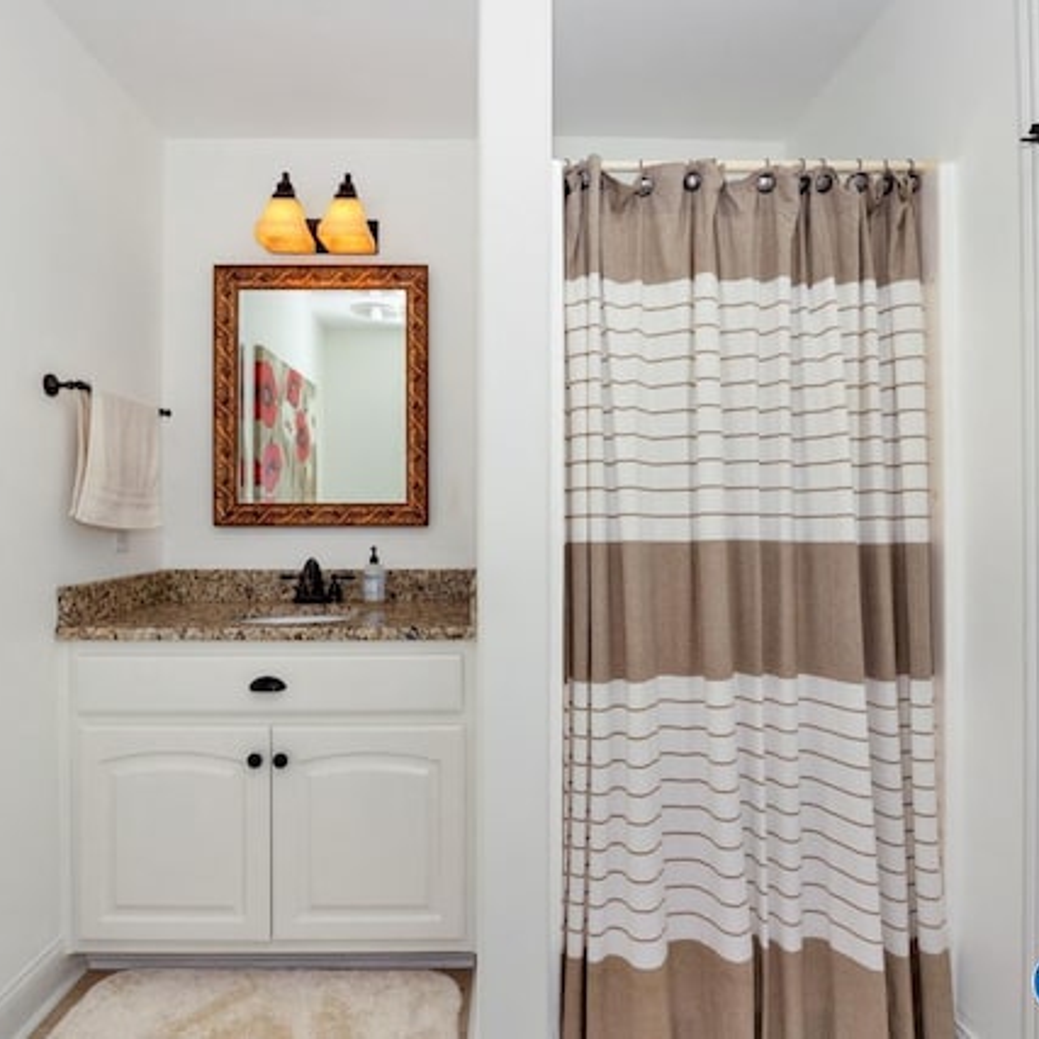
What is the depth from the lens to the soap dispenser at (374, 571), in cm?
253.1
